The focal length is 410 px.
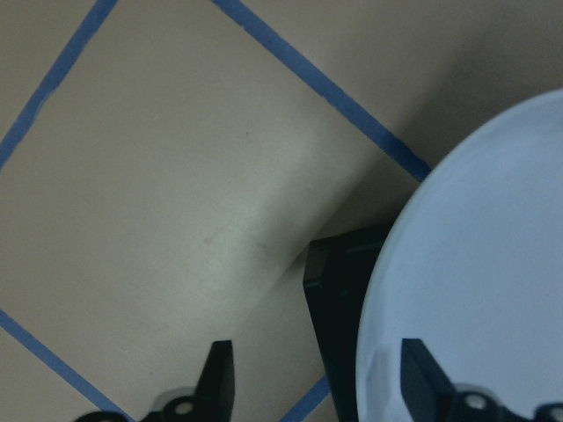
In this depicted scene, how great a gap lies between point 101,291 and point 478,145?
0.728 ft

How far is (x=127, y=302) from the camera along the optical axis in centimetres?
24.9

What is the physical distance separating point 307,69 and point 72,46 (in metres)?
0.133

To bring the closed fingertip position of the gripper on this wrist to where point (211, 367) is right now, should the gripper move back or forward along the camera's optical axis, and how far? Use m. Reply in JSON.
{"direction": "back", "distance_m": 0.029}

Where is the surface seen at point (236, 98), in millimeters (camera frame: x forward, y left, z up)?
(225, 26, 63)

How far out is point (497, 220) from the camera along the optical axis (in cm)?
18.7

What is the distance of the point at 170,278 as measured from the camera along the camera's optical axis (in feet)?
0.801

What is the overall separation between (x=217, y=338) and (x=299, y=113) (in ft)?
0.462

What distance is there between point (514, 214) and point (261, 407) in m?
0.180

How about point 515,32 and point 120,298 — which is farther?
point 120,298

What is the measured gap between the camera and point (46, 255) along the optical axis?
0.250m

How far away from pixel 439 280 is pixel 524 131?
0.074 meters

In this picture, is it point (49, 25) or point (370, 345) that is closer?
point (370, 345)

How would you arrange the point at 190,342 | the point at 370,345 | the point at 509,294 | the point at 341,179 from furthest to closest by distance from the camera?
1. the point at 190,342
2. the point at 341,179
3. the point at 509,294
4. the point at 370,345

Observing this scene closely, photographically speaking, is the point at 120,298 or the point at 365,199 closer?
the point at 365,199

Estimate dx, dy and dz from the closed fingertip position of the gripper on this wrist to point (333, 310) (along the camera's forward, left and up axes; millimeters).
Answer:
(3, -8, 18)

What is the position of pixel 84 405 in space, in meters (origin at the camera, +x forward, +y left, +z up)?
(0.263, 0.129, -0.125)

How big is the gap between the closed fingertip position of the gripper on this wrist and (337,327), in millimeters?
15

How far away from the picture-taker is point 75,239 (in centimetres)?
24.6

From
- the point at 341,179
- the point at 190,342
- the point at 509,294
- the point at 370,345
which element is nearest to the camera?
the point at 370,345

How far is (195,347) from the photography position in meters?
0.249

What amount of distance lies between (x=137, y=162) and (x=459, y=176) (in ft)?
0.562

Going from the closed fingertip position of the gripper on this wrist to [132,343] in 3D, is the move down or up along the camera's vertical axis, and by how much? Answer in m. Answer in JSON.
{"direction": "down", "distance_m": 0.024}

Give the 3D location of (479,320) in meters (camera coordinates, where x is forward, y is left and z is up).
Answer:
(0.197, -0.095, -0.052)

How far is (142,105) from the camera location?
23.1 centimetres

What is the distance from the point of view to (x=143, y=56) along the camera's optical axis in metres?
0.227

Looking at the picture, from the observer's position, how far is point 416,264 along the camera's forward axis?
0.594 ft
